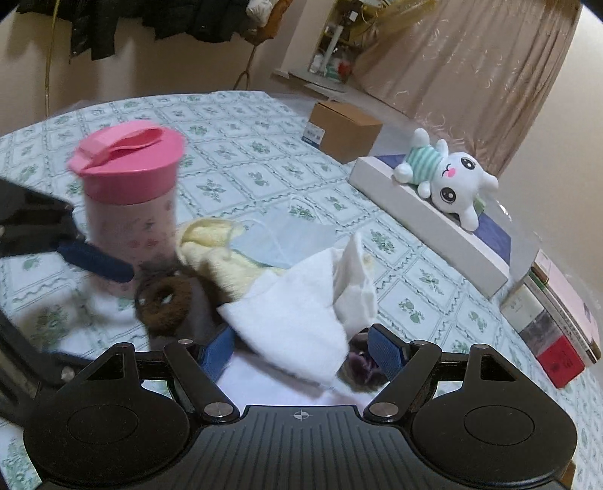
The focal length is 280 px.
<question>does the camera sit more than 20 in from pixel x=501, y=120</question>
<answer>yes</answer>
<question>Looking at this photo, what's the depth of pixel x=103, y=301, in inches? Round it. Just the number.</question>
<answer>8</answer>
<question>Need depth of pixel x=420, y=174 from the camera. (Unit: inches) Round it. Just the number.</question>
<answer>18</answer>
